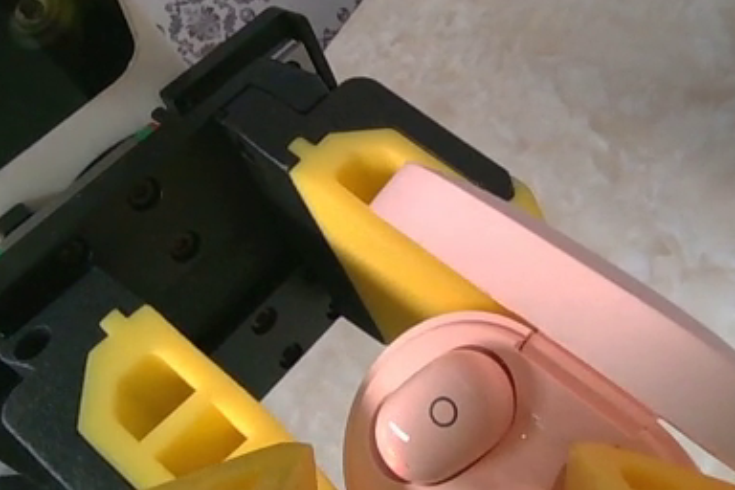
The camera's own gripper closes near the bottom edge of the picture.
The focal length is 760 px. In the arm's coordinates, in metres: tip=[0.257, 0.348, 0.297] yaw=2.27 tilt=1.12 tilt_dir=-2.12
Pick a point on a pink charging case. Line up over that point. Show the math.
Pink charging case: pixel (479, 402)
Going straight down, the gripper lands at: (468, 488)
Gap right in the picture ≈ 0.003 m
Gap up in the picture ≈ 0.011 m
Picture right, in the arm's axes = (cos(yaw), sin(yaw)) = (cos(2.27), sin(2.27)) = (-0.644, 0.765)
Picture up, in the arm's axes = (-sin(yaw), cos(yaw)) = (-0.765, -0.644)
Move = gap right * picture right + gap up * picture up = 0.003 * (-0.644, 0.765) + 0.011 * (-0.765, -0.644) = (-0.010, -0.005) m
Goal = tip + move = (0.257, 0.348) + (-0.010, -0.005) = (0.247, 0.343) m
Distance to move = sqrt((-0.010)^2 + (-0.005)^2) = 0.011 m
Already lined up (within 0.02 m)? 0.011 < 0.02, so yes
